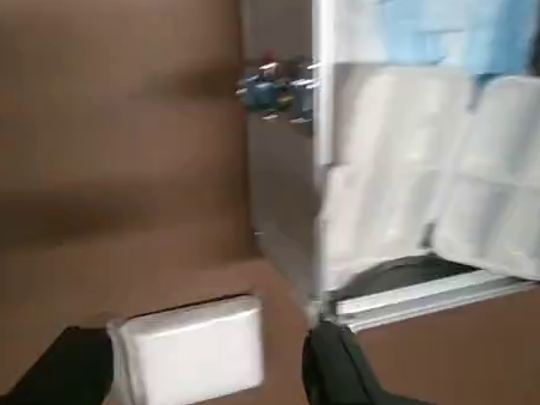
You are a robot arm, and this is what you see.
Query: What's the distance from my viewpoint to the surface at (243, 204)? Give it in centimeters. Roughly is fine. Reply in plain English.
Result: From the lens, the surface at (243, 204) is about 33 centimeters away.
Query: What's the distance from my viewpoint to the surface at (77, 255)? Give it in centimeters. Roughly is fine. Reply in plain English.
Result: From the lens, the surface at (77, 255) is about 30 centimeters away.
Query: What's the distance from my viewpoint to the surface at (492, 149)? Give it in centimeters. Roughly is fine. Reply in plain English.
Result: From the lens, the surface at (492, 149) is about 25 centimeters away.
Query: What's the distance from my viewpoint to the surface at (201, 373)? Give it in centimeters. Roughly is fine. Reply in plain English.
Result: From the lens, the surface at (201, 373) is about 34 centimeters away.
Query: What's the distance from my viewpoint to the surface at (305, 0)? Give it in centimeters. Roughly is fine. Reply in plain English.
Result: From the lens, the surface at (305, 0) is about 20 centimeters away.
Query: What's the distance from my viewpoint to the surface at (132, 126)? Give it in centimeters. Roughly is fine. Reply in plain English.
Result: From the lens, the surface at (132, 126) is about 29 centimeters away.
